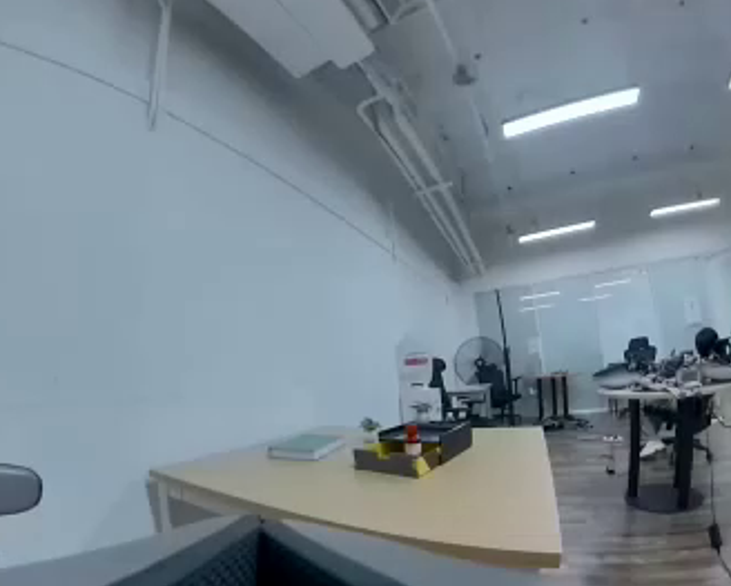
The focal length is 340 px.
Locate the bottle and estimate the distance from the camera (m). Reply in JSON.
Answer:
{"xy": [411, 435], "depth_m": 0.898}

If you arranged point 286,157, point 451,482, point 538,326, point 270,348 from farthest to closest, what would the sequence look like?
point 538,326 > point 286,157 > point 270,348 > point 451,482

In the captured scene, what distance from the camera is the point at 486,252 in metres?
6.567

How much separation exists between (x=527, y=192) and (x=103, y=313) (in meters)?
6.489

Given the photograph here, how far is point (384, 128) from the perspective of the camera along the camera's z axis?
103.99 inches

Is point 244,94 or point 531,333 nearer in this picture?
point 244,94

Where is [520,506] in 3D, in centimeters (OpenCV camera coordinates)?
(31.0, 37.4, 55.6)

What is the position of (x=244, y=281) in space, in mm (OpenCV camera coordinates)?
(-538, -60, 1446)

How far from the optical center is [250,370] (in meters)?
1.351

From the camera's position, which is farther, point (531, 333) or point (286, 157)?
point (531, 333)

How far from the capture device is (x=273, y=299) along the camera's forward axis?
5.275ft

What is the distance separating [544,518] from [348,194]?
2.695 metres

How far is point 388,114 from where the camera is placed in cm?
264.4

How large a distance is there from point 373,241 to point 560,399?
15.172ft

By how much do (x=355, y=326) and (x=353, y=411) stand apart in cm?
59.9

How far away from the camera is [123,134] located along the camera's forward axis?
1.011m

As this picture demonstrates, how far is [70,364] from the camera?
67.2cm

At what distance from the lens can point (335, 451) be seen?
3.609 ft
